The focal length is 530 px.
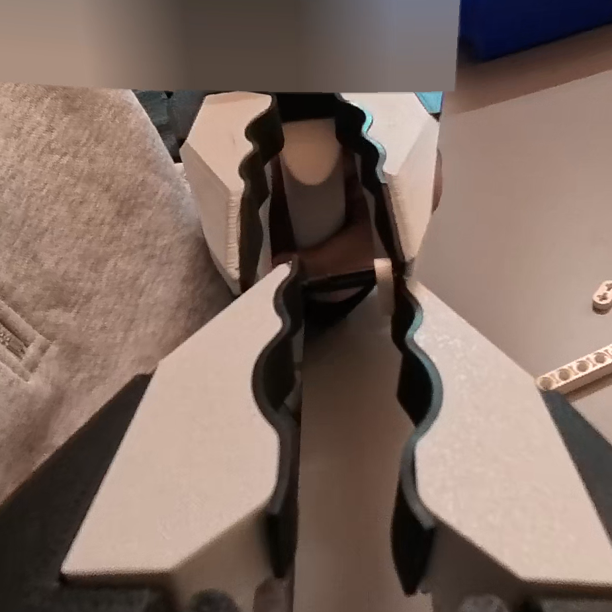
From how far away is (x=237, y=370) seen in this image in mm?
96

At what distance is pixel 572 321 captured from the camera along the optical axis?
227mm

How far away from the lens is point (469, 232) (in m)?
0.291

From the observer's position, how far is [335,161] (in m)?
0.214

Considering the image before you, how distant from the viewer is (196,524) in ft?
0.229

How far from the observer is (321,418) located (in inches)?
9.25

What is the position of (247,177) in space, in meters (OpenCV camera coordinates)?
(-0.016, -0.036, 0.154)

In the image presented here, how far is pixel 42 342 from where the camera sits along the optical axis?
0.687ft

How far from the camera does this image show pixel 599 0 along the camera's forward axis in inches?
15.67

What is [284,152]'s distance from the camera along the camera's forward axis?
0.212 metres

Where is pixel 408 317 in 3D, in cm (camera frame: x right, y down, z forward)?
(2.4, 0.3, 12.0)
